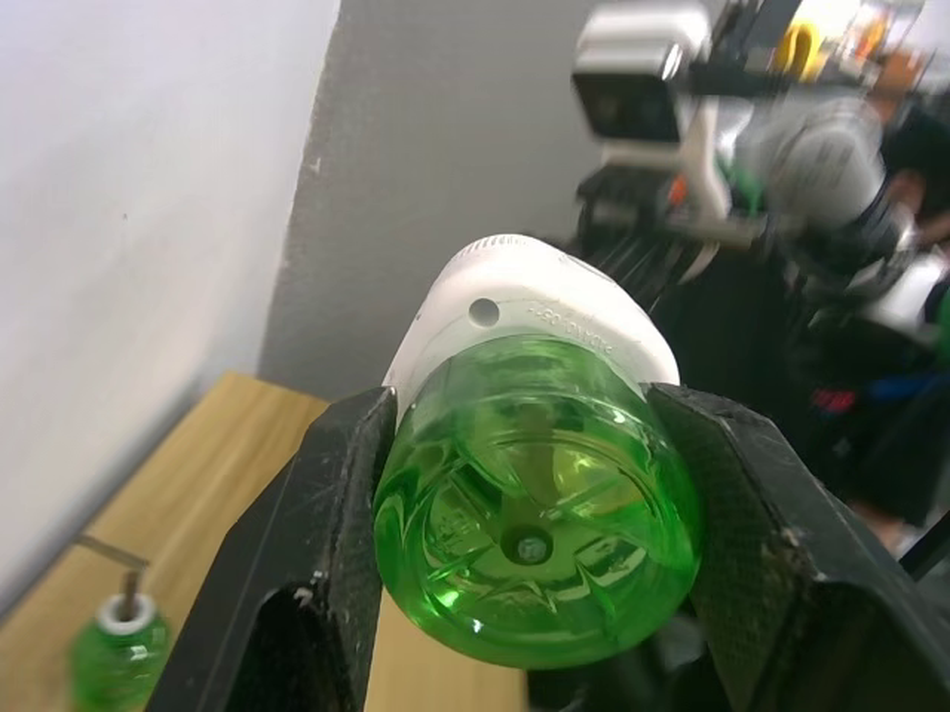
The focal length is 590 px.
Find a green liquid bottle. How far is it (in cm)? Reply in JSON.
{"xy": [536, 503], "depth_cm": 7.8}
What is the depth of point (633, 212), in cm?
24.9
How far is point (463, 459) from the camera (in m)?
0.076
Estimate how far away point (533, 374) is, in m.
0.085
